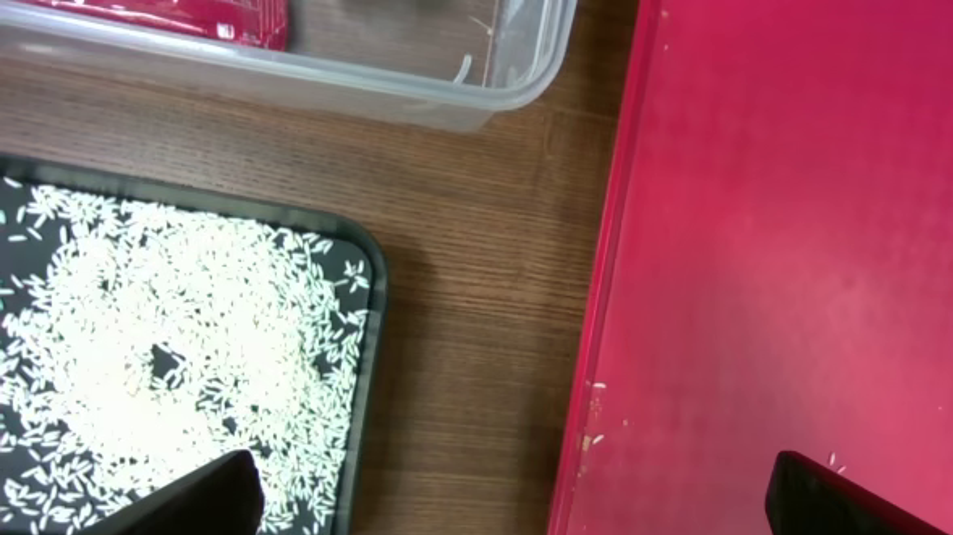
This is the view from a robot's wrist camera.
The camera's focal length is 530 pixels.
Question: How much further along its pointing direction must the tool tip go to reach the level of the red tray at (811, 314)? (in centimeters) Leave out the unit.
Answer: 18

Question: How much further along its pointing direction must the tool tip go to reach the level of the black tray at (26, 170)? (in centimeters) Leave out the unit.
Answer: 14

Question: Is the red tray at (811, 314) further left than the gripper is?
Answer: No.

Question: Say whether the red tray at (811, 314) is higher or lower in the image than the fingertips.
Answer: Higher.

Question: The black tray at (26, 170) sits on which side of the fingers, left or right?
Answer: left

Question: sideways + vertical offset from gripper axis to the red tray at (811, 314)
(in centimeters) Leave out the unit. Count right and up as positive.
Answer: 16, -6

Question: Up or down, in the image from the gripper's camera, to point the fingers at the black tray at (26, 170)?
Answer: up

